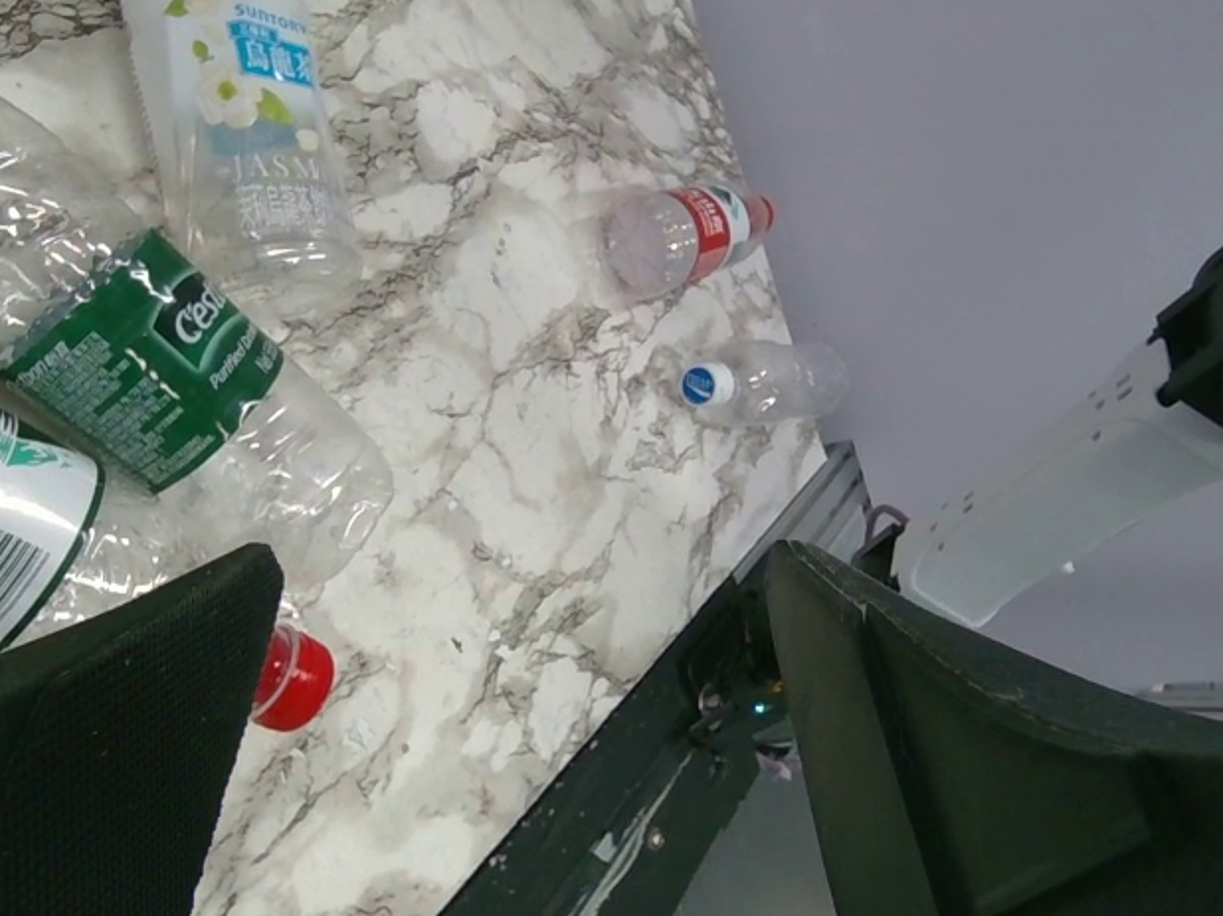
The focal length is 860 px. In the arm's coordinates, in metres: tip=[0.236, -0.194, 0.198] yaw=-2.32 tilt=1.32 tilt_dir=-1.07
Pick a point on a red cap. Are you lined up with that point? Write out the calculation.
Red cap: pixel (293, 683)
Where the gripper would land if it went straight down: (54, 626)
Offset right in the picture ~ 0.058 m
Offset up in the picture ~ -0.017 m
Picture right, in the arm's axes = (cos(yaw), sin(yaw)) = (cos(-2.32), sin(-2.32)) = (-0.681, -0.732)
Picture up, in the arm's axes = (-sin(yaw), cos(yaw)) = (0.732, -0.681)
Move = offset right * picture right + offset up * picture up = 0.058 * (-0.681, -0.732) + (-0.017) * (0.732, -0.681) = (-0.052, -0.031) m
Target = tip + move = (0.236, -0.194) + (-0.052, -0.031) = (0.184, -0.225) m
Length of the move = sqrt((-0.052)**2 + (-0.031)**2) = 0.061 m
Lined up (within 0.02 m)? 0.061 >= 0.02, so no
